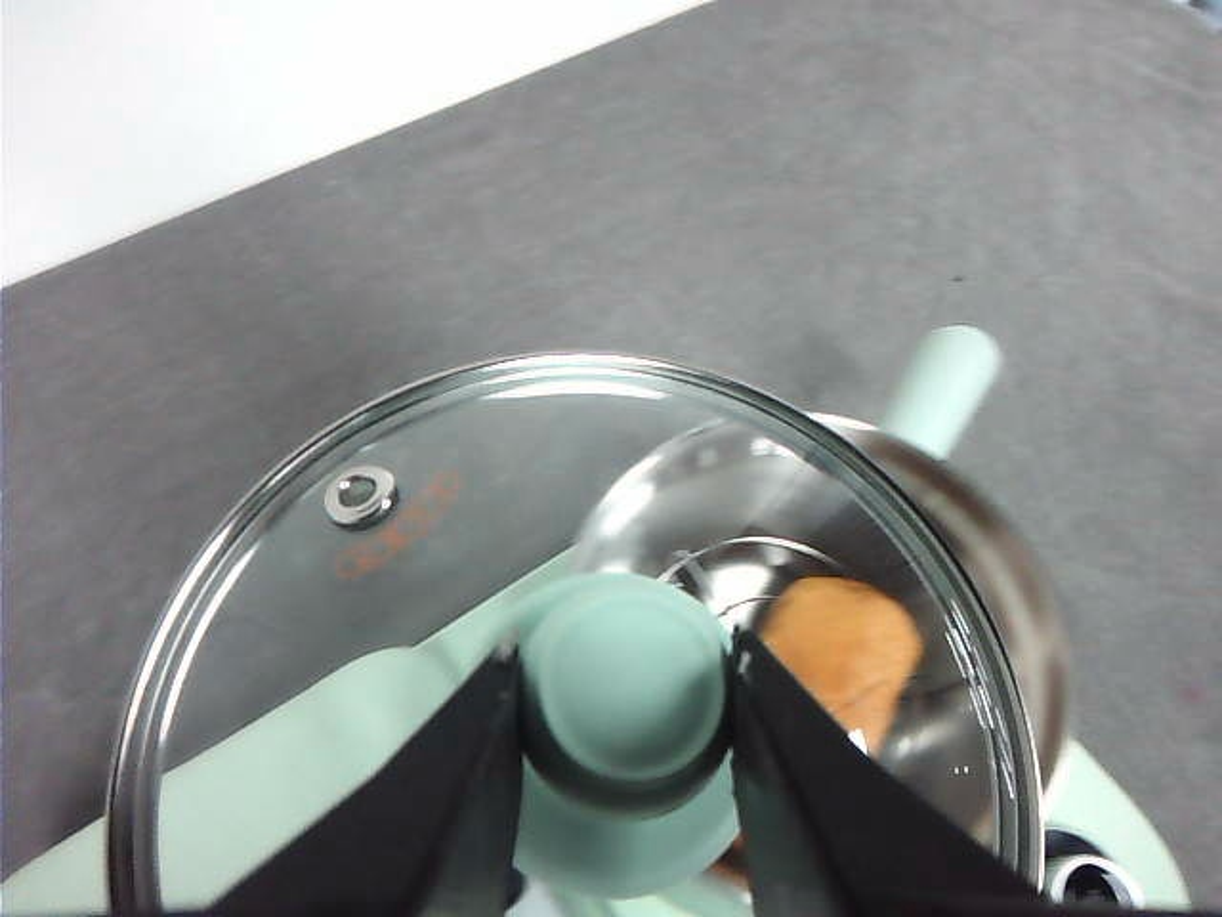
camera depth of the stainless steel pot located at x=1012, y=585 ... 28 cm.
